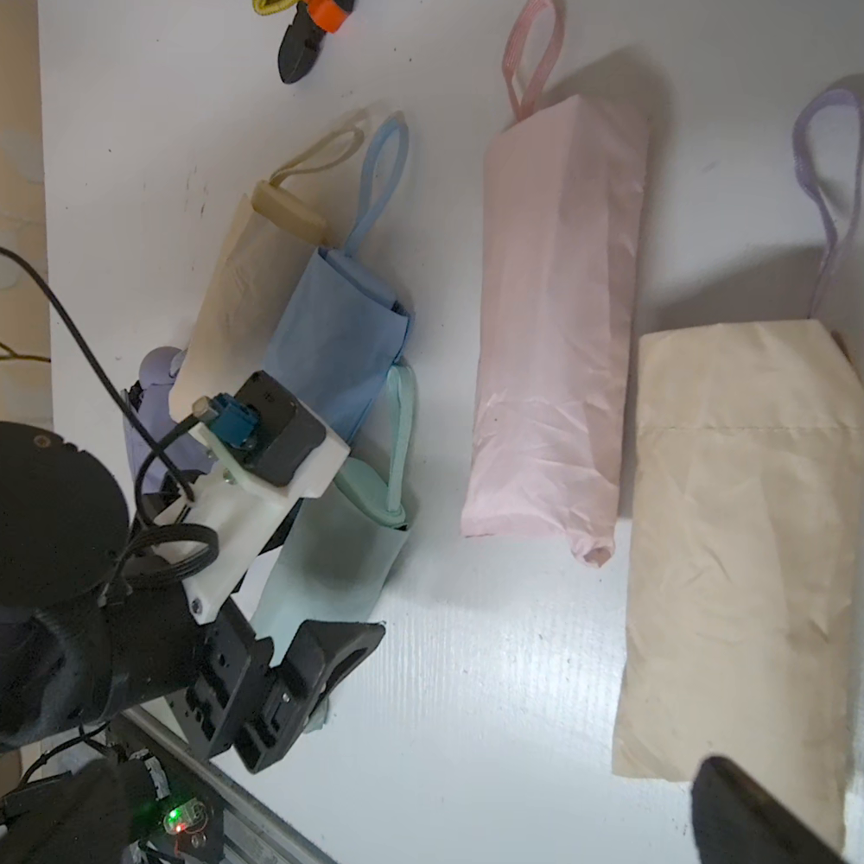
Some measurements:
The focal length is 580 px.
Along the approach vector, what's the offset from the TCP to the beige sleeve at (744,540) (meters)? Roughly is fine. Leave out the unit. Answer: 0.10
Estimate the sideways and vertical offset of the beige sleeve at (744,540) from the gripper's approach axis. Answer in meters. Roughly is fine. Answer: 0.11 right / 0.02 down
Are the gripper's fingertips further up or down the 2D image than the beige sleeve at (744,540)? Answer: down
